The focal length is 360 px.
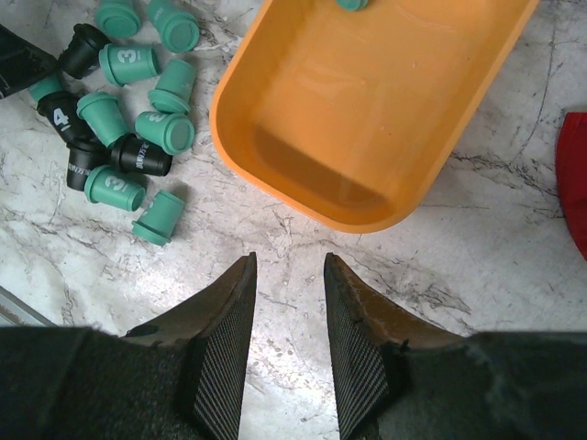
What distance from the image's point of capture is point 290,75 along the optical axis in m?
0.313

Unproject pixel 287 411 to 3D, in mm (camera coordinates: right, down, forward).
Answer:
(-7, 165, 312)

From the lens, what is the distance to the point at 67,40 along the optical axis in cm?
34.8

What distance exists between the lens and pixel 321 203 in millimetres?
296

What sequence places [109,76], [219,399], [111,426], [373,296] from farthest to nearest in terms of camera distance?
[109,76], [373,296], [219,399], [111,426]

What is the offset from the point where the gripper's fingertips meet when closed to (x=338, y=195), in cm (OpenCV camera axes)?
(4.2, -4.0, 15.7)

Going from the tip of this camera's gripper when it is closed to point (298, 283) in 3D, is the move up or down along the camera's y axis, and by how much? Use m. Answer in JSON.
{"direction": "down", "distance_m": 0.035}

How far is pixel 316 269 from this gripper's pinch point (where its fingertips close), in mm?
165

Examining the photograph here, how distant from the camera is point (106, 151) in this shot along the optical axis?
32.1cm

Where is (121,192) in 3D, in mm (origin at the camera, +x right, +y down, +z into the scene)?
(-150, -26, 309)

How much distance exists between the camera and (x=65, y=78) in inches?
13.65

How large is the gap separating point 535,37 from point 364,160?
0.170 metres

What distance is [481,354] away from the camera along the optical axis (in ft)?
0.106

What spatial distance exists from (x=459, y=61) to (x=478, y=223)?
134 mm

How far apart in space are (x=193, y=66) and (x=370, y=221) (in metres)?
0.219

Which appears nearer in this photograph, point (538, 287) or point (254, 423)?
point (538, 287)

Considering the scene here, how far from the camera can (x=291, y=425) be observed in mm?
311

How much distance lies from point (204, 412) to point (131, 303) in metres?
0.303

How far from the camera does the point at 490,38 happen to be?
0.282 metres

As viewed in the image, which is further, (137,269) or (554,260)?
(137,269)

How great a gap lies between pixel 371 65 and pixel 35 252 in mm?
360

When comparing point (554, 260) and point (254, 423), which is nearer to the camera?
point (554, 260)

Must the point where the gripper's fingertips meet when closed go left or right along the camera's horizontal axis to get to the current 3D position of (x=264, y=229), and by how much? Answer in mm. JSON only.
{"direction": "left", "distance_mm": 21}

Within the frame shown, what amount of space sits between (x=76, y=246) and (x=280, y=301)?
8.01 inches

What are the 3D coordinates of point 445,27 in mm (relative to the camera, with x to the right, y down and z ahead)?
(125, -162, 297)

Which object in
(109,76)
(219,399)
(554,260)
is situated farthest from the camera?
(109,76)

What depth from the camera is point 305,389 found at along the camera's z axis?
310 millimetres
